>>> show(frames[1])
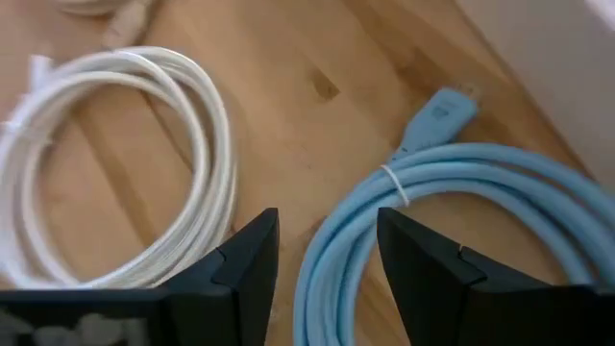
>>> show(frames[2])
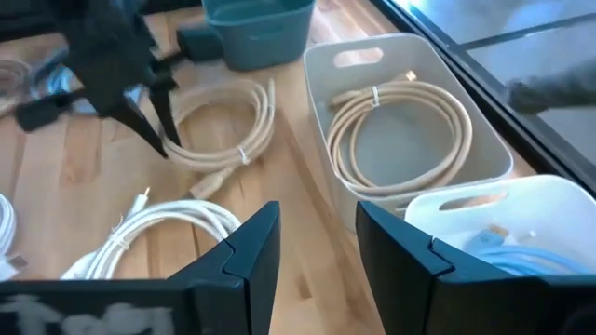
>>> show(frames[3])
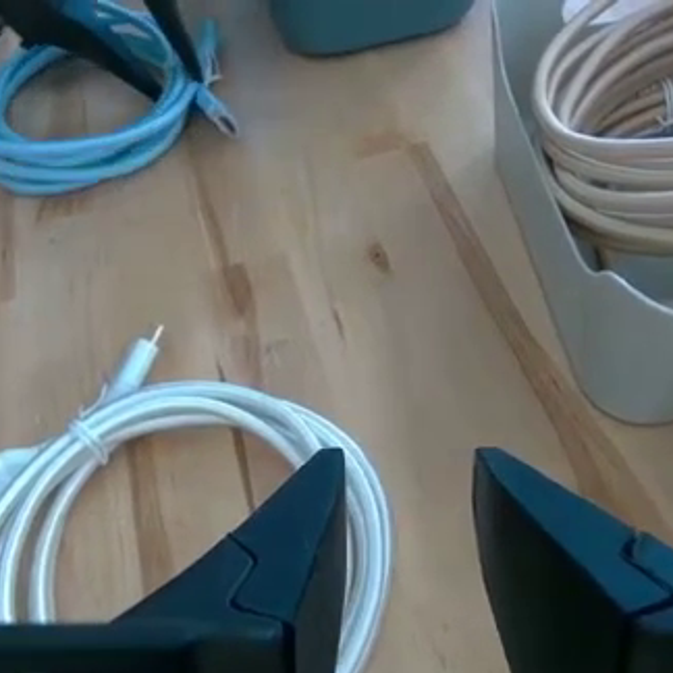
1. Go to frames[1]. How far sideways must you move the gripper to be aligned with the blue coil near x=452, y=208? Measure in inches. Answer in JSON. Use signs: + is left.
{"left_in": -2.2}
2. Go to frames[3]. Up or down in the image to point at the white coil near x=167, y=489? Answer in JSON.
{"value": "down"}
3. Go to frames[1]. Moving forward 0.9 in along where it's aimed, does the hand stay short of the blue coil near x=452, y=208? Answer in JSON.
{"value": true}
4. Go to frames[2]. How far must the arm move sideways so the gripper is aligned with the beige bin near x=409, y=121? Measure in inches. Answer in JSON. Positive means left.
{"left_in": -4.8}
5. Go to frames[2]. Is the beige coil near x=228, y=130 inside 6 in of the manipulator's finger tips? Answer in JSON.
{"value": false}
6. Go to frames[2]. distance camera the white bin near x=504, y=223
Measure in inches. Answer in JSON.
{"value_in": 10.4}
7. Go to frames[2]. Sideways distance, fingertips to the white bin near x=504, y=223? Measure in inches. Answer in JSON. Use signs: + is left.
{"left_in": -6.8}
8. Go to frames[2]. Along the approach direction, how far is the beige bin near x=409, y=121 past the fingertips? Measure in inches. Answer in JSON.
{"value_in": 10.0}
